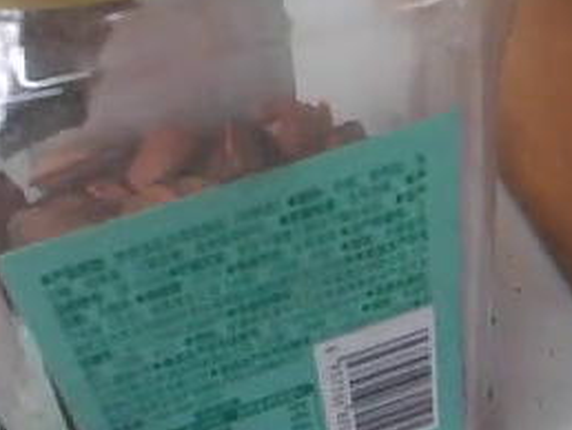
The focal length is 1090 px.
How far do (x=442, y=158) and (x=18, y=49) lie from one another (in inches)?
2.40

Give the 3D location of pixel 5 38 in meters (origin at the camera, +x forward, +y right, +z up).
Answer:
(0.132, -0.033, 0.021)

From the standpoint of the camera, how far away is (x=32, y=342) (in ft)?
0.522

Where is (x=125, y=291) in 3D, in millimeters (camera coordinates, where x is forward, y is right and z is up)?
(154, -23, -11)

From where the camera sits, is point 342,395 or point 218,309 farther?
point 342,395

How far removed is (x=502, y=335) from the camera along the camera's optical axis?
259 mm

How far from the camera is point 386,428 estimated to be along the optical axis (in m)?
0.204

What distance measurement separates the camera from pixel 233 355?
0.173 metres

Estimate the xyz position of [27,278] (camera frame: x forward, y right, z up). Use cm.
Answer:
(14.8, -3.5, -0.9)

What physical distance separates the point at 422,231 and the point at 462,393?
50 mm

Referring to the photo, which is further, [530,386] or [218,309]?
[530,386]

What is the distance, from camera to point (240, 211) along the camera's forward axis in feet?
0.495

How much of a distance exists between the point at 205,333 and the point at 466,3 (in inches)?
2.48

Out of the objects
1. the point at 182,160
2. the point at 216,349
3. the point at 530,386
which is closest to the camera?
the point at 182,160

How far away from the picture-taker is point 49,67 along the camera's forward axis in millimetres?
132

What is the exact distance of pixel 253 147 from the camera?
144 millimetres

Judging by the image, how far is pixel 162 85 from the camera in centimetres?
13.5

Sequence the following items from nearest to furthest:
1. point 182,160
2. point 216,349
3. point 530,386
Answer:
1. point 182,160
2. point 216,349
3. point 530,386

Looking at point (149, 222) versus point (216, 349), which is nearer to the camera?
point (149, 222)

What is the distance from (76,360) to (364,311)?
0.047 meters

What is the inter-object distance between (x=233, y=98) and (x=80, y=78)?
0.062 ft

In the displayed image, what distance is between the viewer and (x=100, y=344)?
0.528ft

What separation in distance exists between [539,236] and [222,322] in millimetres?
134
